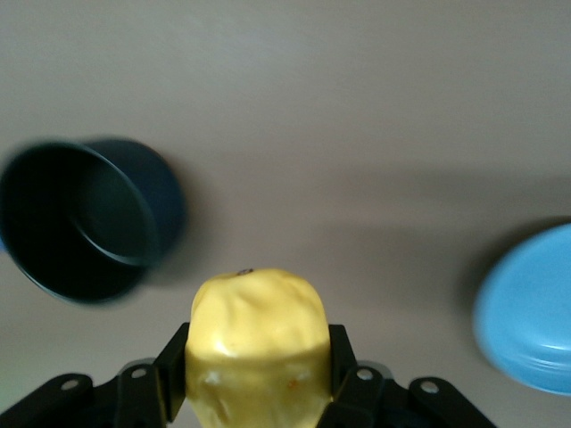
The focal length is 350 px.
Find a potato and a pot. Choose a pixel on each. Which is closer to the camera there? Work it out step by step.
Potato: at (260, 348), depth ≈ 12.1 cm
Pot: at (86, 219), depth ≈ 40.3 cm
Comparison: 12.1 < 40.3
Closer: potato
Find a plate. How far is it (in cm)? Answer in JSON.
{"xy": [528, 311], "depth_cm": 35.8}
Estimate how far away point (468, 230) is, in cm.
35.0
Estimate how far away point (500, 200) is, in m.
0.337
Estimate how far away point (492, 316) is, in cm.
35.8
